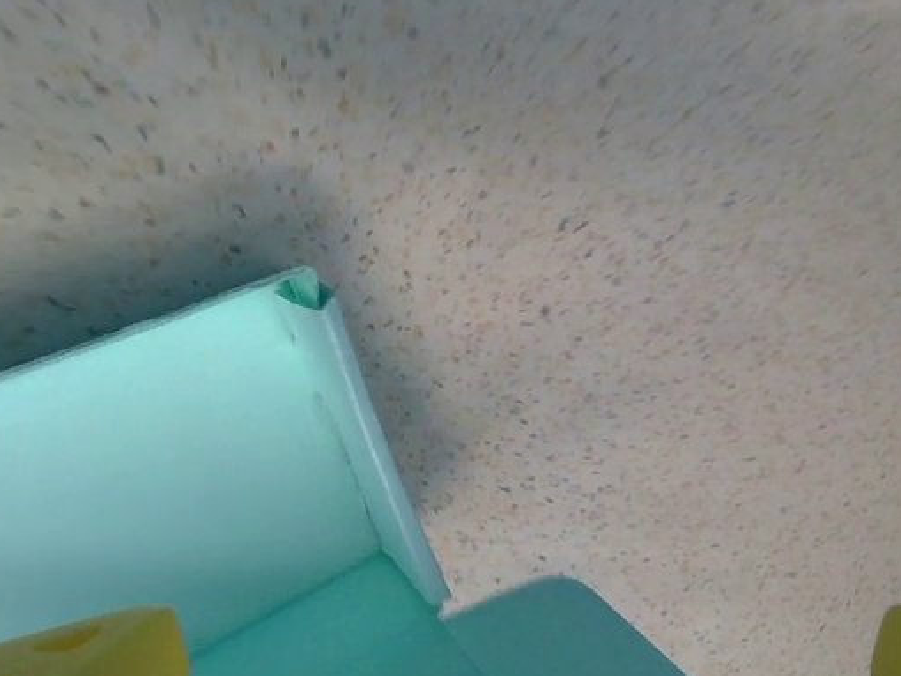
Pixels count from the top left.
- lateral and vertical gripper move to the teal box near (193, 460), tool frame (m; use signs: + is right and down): [-0.095, 0.036]
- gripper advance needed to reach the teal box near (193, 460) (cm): 10.0
